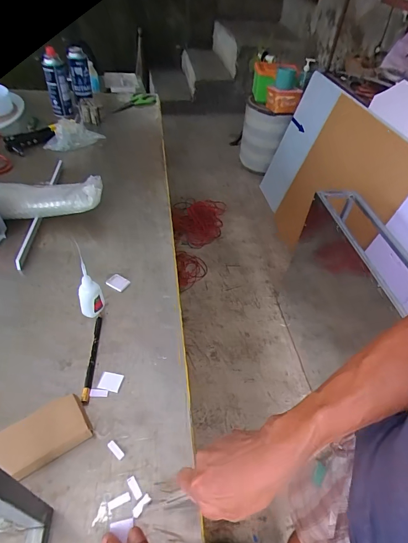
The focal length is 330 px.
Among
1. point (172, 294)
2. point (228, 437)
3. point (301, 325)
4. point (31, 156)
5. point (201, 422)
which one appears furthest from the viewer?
point (301, 325)

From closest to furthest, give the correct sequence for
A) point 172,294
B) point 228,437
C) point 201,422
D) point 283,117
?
1. point 228,437
2. point 172,294
3. point 201,422
4. point 283,117

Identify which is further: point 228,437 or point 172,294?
point 172,294

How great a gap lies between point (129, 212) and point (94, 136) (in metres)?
0.38

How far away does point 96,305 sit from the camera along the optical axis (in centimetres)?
56.5

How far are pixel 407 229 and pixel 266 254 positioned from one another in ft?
2.53

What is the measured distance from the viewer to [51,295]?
1.968ft

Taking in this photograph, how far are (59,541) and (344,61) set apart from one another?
9.419 feet

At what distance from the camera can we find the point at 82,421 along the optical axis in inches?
16.76

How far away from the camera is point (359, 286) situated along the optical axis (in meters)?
1.73

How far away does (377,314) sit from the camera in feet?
5.20

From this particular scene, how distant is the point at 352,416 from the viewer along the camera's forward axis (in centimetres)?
31.9

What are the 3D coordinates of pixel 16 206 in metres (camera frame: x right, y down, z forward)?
(-0.379, -0.132, 0.673)

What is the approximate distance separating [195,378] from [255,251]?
0.83 meters

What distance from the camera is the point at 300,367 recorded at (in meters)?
1.37

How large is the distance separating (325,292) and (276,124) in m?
1.22

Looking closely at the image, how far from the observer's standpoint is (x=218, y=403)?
1238 mm

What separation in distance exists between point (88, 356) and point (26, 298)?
17.0 cm

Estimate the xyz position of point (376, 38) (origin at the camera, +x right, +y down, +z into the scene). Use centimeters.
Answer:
(94.4, -128.1, 182.8)

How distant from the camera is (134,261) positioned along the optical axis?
0.67 meters

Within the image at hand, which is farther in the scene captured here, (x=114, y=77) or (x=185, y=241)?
(x=185, y=241)

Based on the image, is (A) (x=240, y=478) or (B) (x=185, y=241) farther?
(B) (x=185, y=241)

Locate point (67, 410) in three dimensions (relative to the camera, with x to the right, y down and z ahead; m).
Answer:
(-0.177, 0.180, 0.431)
